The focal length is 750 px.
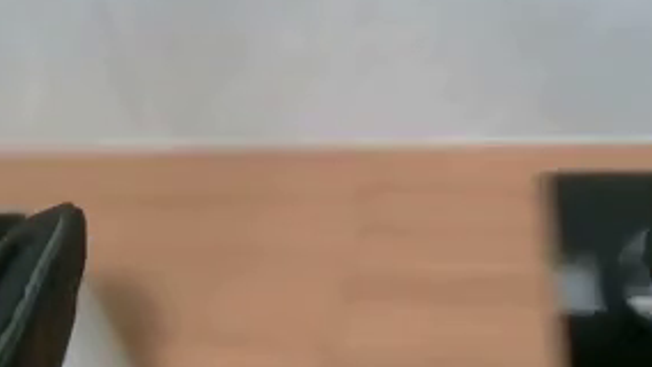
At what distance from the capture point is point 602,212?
747mm

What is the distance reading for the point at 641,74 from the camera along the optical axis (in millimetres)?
828

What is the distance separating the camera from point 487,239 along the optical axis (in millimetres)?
738

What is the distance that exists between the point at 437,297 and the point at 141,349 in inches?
10.65

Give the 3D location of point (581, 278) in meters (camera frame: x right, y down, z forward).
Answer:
(0.230, 0.087, 0.669)

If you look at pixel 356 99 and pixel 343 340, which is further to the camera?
pixel 356 99

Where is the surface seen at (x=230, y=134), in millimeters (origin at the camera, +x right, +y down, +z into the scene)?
(-122, -61, 965)

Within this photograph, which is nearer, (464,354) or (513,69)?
(464,354)

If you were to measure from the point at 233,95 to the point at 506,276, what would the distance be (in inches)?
16.58

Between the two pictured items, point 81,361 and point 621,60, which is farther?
point 621,60

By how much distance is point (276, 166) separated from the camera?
0.897 meters

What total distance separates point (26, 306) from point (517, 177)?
763 mm

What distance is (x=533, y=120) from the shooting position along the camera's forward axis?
2.895 ft

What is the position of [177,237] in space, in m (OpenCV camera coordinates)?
(-0.159, 0.059, 0.797)

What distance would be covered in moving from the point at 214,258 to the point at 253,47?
27.2 cm

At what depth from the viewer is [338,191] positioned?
0.834m

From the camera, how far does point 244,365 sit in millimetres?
625

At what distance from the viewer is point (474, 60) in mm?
852

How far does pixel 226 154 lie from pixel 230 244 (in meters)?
0.199

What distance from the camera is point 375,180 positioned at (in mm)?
847

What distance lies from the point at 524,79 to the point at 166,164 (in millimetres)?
442

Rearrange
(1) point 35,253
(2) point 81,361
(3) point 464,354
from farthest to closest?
(3) point 464,354 > (2) point 81,361 > (1) point 35,253

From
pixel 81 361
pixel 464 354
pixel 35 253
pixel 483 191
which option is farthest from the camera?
pixel 483 191
